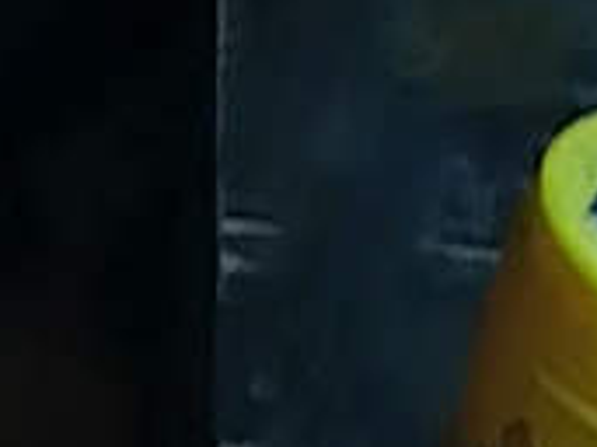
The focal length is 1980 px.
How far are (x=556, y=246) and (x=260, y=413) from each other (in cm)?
11.3

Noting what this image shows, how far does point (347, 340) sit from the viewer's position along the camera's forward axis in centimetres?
50.5

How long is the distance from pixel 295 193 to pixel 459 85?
0.250 feet

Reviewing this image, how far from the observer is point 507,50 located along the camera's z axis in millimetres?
602

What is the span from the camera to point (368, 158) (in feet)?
1.89

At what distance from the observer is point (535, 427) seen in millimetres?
405

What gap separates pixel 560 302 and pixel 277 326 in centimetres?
12.1

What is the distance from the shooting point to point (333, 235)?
21.17 inches

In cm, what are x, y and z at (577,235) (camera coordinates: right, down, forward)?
(5.4, 0.2, 39.1)

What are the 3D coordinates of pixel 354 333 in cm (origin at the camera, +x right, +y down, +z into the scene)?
(1.4, 2.8, 50.8)

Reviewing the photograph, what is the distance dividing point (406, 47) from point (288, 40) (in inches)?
1.50

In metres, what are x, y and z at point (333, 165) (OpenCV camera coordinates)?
(0.010, -0.016, 0.568)

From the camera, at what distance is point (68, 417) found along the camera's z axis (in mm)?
632

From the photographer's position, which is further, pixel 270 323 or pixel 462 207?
pixel 462 207

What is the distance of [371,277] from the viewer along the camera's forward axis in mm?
523

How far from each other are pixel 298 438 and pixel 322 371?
0.03 metres

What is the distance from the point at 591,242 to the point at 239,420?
114mm

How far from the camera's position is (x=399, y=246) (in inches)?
20.79

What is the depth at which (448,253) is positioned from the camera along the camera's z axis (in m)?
0.54
